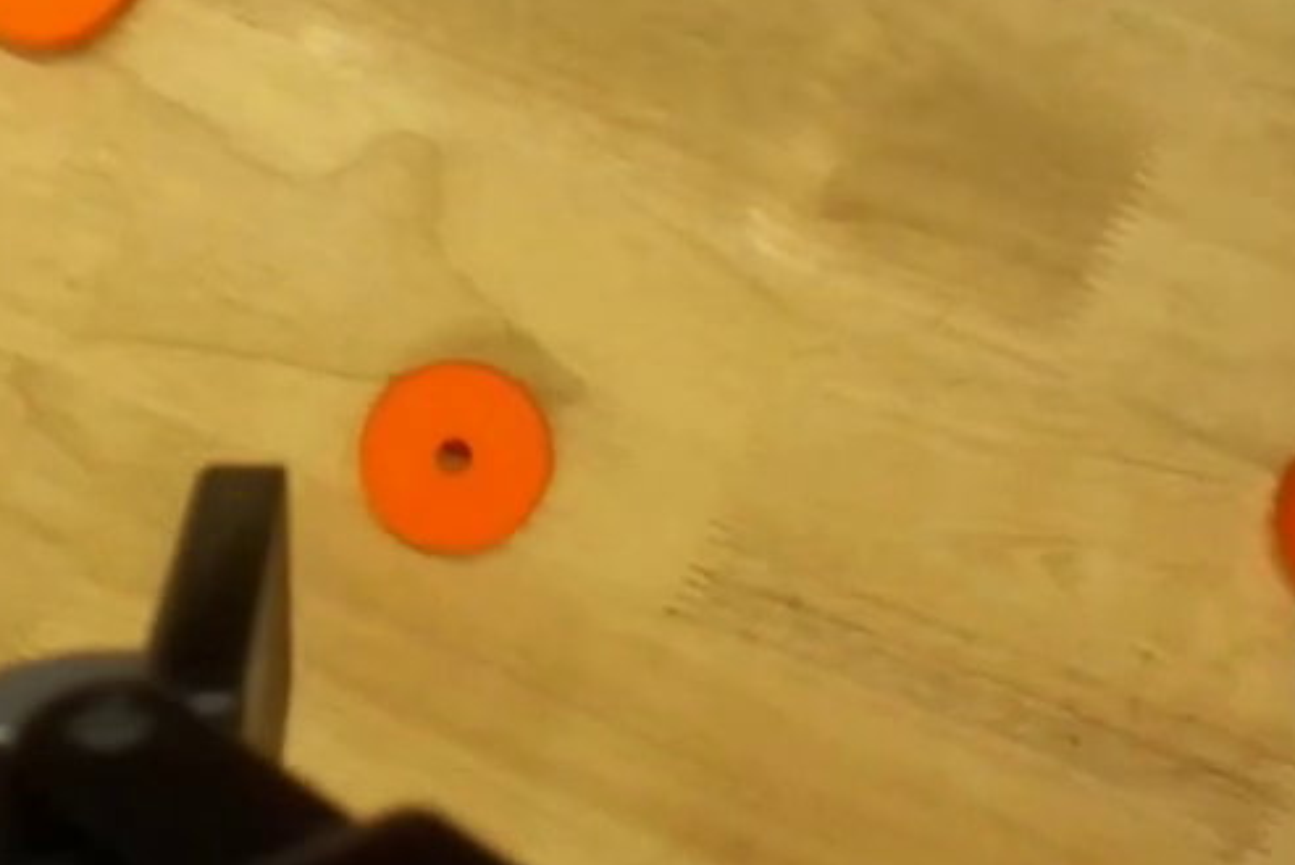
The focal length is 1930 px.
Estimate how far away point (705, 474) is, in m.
0.384
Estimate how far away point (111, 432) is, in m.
0.378
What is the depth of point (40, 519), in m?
0.378
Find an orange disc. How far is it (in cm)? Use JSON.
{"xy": [460, 456], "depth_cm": 37.9}
